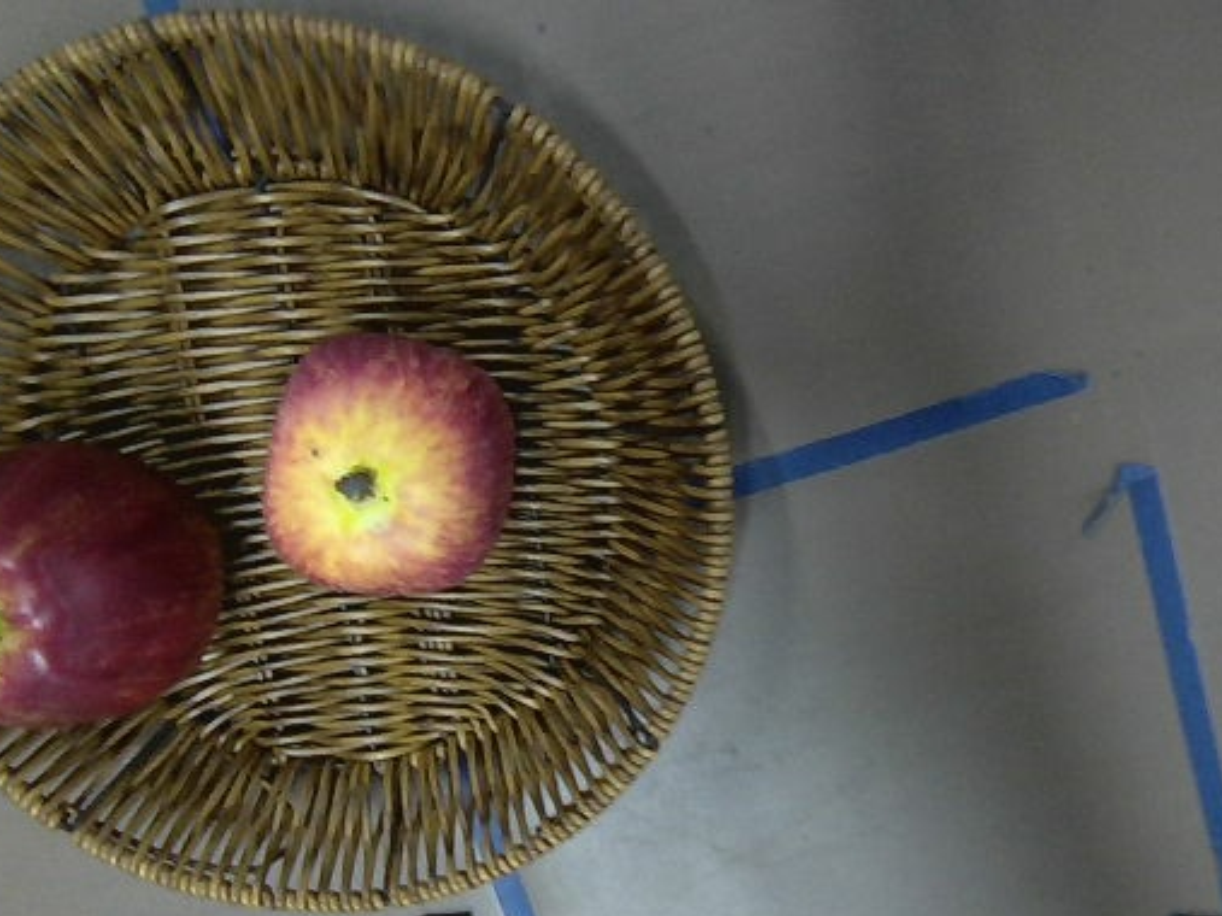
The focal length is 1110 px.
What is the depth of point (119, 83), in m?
0.290
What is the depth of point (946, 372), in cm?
34.4
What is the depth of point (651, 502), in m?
0.334
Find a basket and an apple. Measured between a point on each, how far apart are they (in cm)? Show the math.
Basket: pixel (184, 198), depth ~ 31.7 cm
Apple: pixel (389, 483), depth ~ 27.8 cm
Difference across the image ~ 10.9 cm
Depth difference = 31.7 - 27.8 = 3.9 cm
Distance = sqrt(difference across the image**2 + depth difference**2) = sqrt(10.9**2 + 3.9**2) = 11.6 cm
